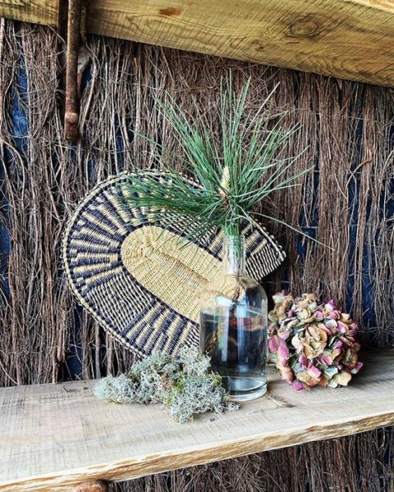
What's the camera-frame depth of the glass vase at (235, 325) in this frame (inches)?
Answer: 34.1in
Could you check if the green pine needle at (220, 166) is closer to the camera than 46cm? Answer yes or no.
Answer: no
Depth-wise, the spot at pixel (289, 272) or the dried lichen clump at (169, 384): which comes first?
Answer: the dried lichen clump at (169, 384)
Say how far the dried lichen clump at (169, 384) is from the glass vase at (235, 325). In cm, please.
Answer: 11.2cm
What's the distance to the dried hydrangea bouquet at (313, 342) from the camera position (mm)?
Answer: 874mm
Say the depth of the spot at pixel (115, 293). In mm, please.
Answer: 927mm
